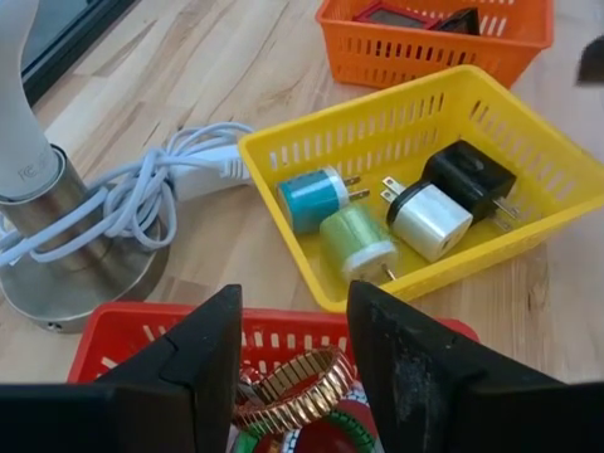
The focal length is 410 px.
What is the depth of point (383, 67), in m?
0.303
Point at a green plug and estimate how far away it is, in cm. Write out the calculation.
Location: (352, 239)
Opposite edges: (331, 265), (387, 232)
Size in the image = sqrt((387 - 331)**2 + (265 - 232)**2) = 65 px
Real size ~ 3.3 cm
Depth = focal length * real size / size in the image = 410 * 3.3 / 65 = 20.8 cm
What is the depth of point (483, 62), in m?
0.269
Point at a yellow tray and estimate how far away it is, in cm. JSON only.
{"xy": [561, 170], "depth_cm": 20.9}
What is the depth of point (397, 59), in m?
0.294
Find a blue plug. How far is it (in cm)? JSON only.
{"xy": [315, 196], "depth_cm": 22.8}
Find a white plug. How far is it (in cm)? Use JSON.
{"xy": [429, 220], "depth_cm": 21.5}
